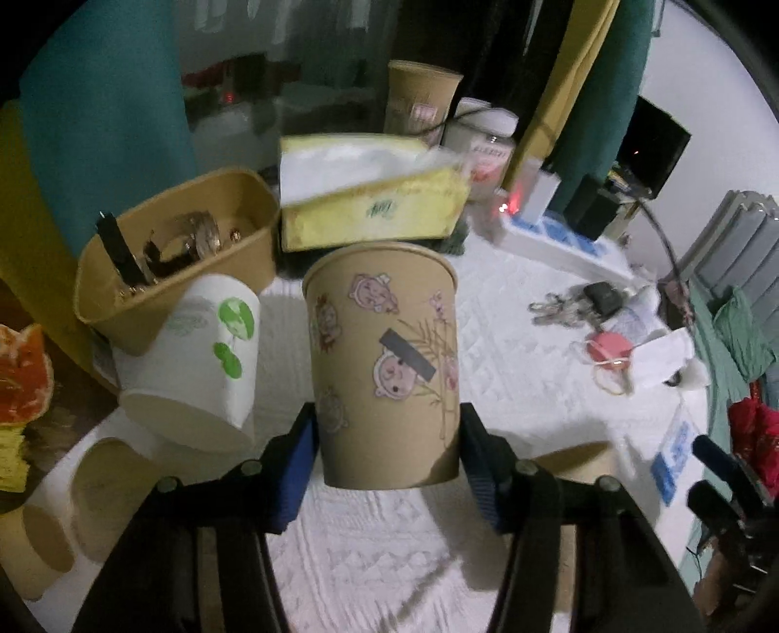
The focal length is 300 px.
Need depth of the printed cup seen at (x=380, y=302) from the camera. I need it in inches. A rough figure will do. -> 4in
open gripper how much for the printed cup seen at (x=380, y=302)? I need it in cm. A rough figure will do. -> 6cm
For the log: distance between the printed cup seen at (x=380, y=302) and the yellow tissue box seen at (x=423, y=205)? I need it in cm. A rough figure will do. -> 12cm
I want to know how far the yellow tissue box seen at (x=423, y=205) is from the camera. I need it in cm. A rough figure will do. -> 20cm
